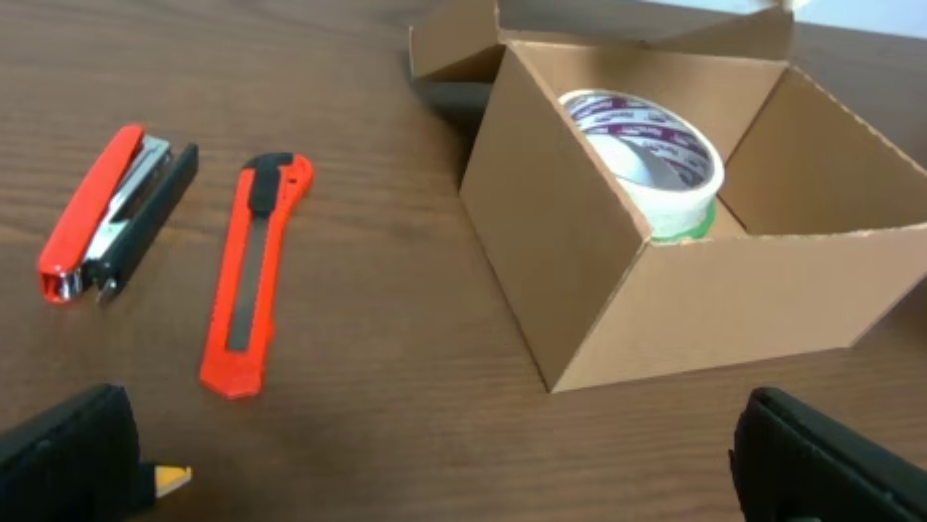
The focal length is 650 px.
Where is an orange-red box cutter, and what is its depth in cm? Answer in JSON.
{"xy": [275, 179], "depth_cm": 33.8}
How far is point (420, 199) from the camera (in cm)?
36.6
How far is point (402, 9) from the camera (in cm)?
54.4
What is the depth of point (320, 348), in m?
0.277
